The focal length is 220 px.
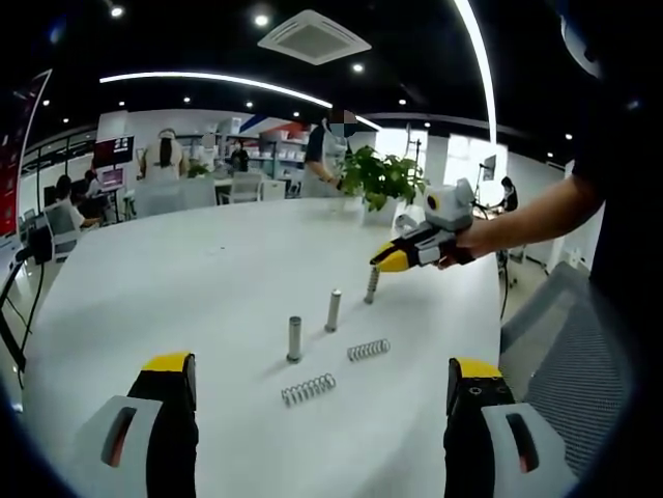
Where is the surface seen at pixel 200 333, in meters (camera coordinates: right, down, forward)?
(-0.162, 0.097, 0.232)

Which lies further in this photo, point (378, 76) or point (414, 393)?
point (378, 76)

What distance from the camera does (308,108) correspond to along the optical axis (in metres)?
4.46

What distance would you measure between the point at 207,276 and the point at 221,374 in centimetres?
23.0

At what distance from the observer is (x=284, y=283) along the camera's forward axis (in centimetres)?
37.6

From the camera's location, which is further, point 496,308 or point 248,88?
point 248,88

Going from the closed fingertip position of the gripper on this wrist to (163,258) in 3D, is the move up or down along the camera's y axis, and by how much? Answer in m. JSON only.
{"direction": "up", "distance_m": 0.054}

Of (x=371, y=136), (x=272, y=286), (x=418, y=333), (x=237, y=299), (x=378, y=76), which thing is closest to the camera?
(x=418, y=333)

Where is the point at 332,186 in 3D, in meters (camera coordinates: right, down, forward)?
(0.025, -0.496, 1.489)

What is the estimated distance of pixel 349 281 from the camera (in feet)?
1.34

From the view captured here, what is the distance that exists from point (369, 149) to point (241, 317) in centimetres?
84.1

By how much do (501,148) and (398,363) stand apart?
17.452ft

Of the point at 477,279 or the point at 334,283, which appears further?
the point at 477,279

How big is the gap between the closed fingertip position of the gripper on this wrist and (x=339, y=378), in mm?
112

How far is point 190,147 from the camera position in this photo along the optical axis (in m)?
3.29

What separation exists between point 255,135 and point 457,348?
5.08m

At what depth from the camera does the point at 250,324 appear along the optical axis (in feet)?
0.88

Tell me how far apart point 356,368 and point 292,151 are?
508.3 centimetres

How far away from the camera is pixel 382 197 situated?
0.83 metres

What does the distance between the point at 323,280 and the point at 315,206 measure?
0.82 metres

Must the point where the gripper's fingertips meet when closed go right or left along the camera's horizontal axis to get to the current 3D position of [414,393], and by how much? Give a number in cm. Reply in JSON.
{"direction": "right", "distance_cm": 8.7}

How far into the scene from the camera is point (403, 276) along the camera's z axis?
0.45 meters

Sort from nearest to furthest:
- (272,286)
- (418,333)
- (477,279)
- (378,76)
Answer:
(418,333), (272,286), (477,279), (378,76)

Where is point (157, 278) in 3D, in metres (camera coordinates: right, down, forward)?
(-0.328, 0.042, 0.327)

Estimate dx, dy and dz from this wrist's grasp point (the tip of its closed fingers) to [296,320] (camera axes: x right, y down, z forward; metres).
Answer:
(-0.034, 0.002, 0.088)

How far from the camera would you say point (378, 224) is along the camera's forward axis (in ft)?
2.92

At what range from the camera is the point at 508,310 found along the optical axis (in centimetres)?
179.1
